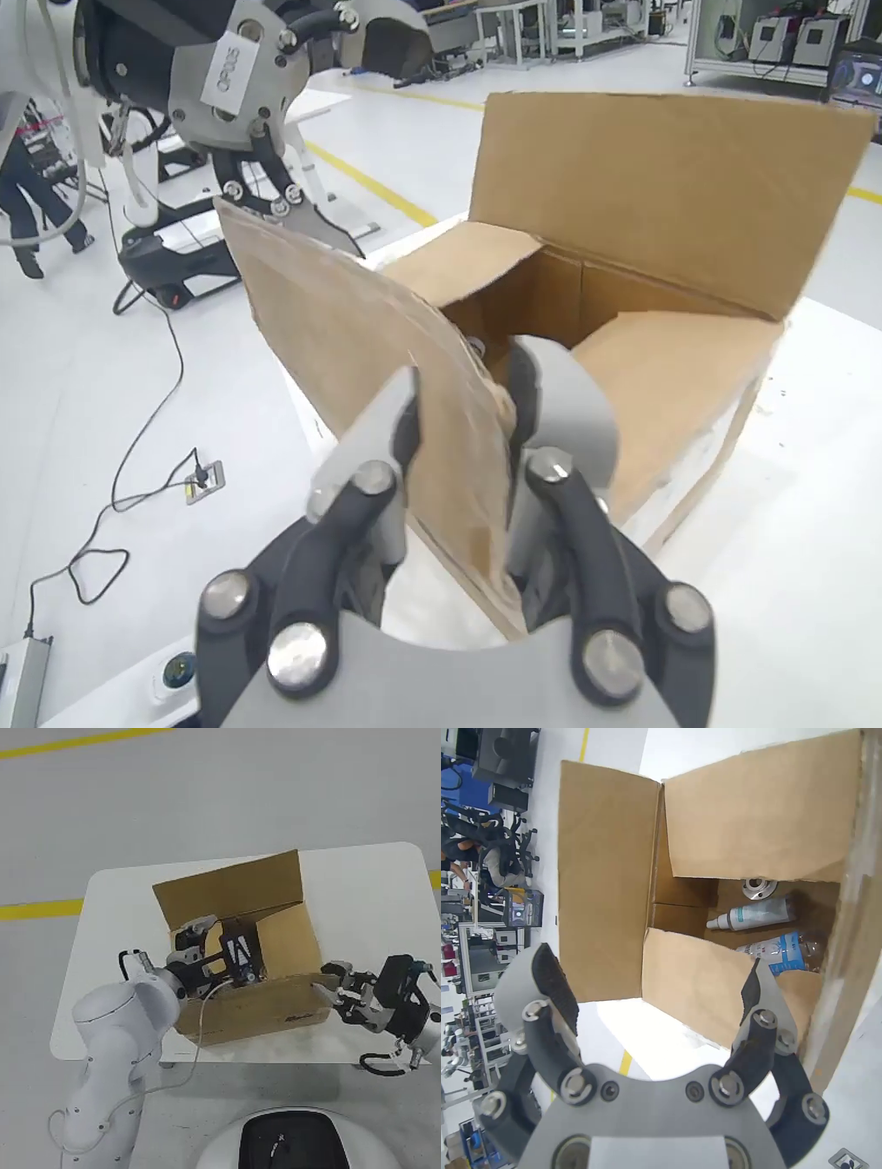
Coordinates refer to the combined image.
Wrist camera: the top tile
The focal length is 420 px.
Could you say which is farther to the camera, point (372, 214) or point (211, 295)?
point (372, 214)

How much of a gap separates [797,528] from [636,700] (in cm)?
36.8

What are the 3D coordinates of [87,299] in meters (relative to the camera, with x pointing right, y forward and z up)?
(-2.041, 2.433, 0.363)

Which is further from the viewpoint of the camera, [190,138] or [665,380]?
[665,380]

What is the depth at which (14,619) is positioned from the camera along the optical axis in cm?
107.5

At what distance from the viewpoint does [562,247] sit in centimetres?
36.3

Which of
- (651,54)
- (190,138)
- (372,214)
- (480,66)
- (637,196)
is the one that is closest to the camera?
(190,138)

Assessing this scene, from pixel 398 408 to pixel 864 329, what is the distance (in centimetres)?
57.1

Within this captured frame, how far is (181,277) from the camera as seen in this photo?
6.626ft

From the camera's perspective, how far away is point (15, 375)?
78.94 inches

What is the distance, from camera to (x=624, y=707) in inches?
1.98

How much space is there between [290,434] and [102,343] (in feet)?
4.515

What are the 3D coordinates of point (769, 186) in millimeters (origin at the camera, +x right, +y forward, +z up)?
(195, 235, 107)

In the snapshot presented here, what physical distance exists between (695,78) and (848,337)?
3.749 m

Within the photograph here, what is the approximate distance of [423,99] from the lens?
4.417 m

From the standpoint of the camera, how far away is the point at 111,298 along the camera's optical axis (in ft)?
7.804

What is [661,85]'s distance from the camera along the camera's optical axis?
3.131 meters
